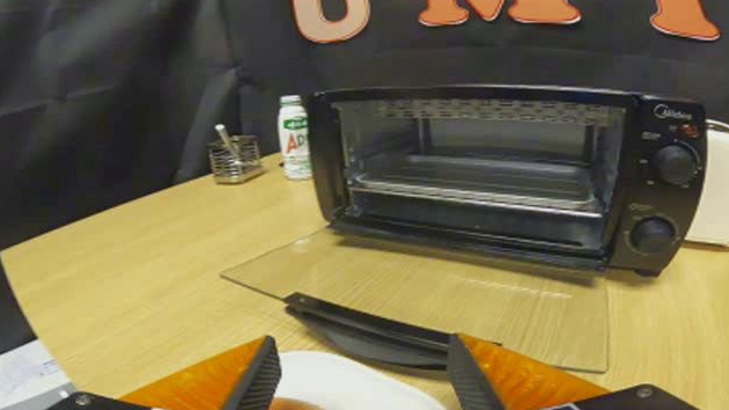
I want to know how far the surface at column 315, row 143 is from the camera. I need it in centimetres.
Around 36.5 cm.
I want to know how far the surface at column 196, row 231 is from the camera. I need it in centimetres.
Around 48.4 cm.
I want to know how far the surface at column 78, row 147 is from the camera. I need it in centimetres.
Around 78.6 cm.
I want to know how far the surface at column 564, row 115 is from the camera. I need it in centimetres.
Around 24.7 cm.
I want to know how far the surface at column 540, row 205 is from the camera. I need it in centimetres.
Around 28.3 cm.
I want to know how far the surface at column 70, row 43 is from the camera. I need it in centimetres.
Around 67.9 cm.
